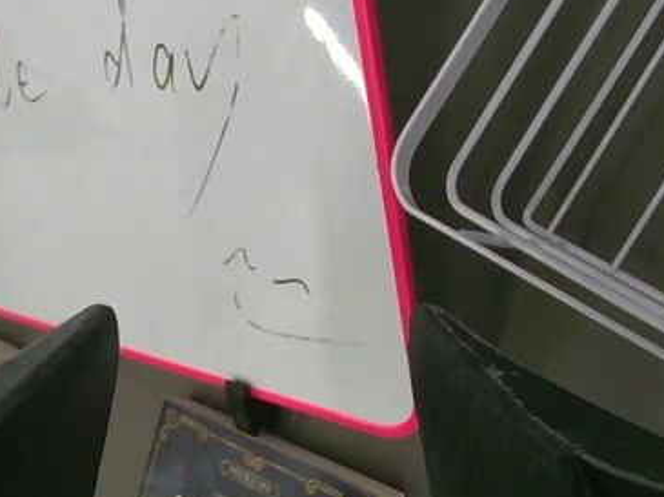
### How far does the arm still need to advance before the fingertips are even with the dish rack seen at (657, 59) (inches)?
6.4 inches.

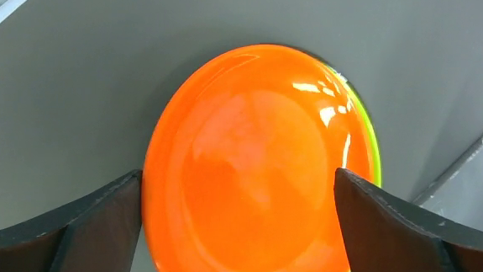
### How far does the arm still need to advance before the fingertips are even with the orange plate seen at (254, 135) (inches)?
1.3 inches.

